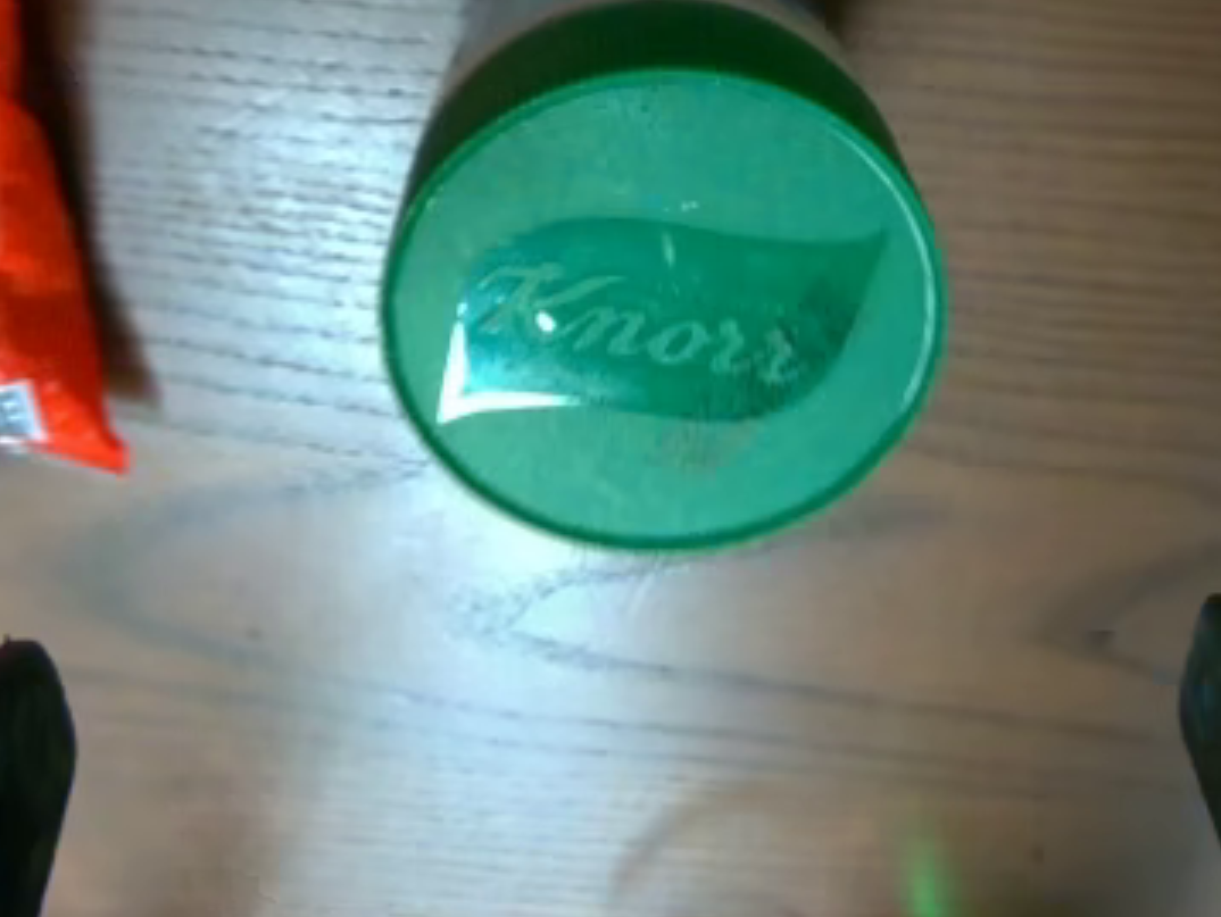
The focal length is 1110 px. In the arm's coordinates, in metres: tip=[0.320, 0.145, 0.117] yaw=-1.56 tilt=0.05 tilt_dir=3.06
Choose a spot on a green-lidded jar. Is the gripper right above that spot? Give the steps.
Green-lidded jar: pixel (663, 298)
Where the gripper would land: (600, 443)
Error right in the picture ≈ 0.006 m
Error up in the picture ≈ 0.019 m
Picture right, in the arm's axes = (cos(yaw), sin(yaw)) = (cos(-1.56), sin(-1.56)) = (0.011, -1.000)
Picture up, in the arm's axes = (-sin(yaw), cos(yaw)) = (1.000, 0.011)
Move = error right * picture right + error up * picture up = 0.006 * (0.011, -1.000) + 0.019 * (1.000, 0.011) = (0.019, -0.006) m
Target = tip + move = (0.320, 0.145) + (0.019, -0.006) = (0.339, 0.139) m
Distance to move = sqrt(0.019^2 + (-0.006)^2) = 0.01992 m
Lined up (within 0.02 m)? 0.01992 < 0.02, so yes
